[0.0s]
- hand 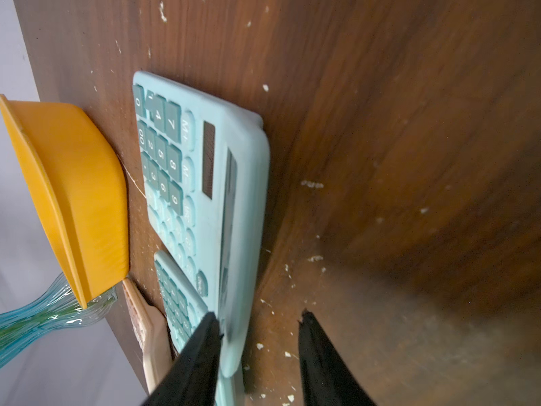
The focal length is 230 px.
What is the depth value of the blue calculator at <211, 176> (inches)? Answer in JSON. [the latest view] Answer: {"answer_in": 3.8}
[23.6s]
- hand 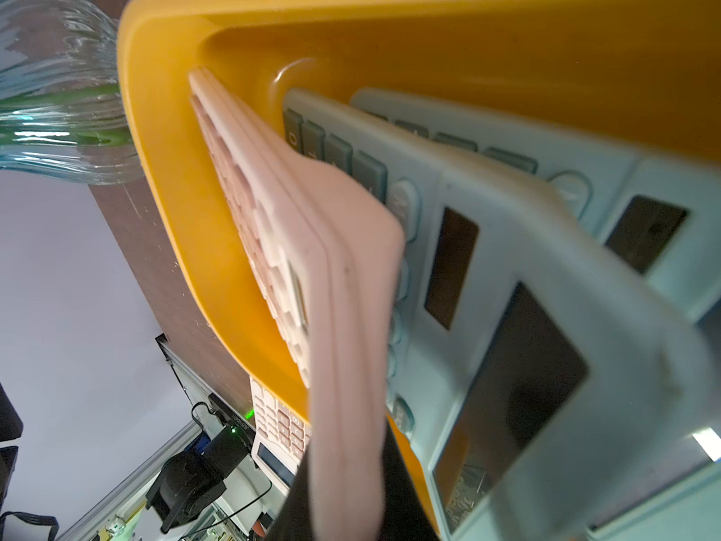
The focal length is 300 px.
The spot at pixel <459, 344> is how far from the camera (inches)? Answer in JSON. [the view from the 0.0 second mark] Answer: {"answer_in": 3.4}
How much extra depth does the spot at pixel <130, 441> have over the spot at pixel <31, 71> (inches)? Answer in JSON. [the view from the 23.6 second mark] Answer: {"answer_in": 21.7}
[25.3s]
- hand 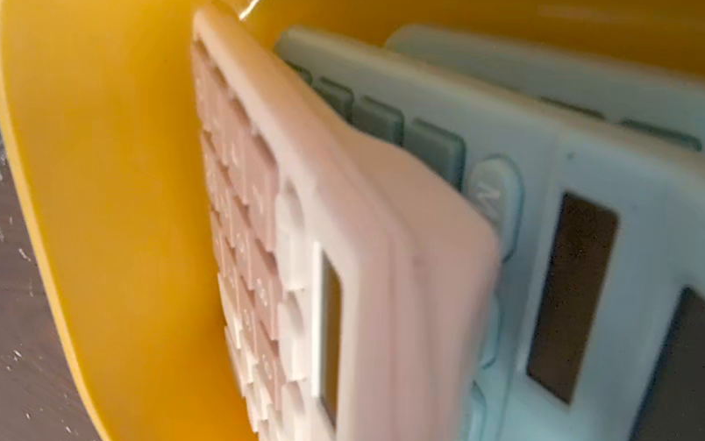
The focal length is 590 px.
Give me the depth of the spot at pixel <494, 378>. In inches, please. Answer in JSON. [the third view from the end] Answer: {"answer_in": 3.3}
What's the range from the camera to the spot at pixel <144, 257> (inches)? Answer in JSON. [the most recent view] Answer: {"answer_in": 6.8}
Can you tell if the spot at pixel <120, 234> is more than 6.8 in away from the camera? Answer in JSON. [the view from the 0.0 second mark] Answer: {"answer": true}
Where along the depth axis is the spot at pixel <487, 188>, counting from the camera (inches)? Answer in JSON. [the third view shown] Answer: {"answer_in": 3.9}
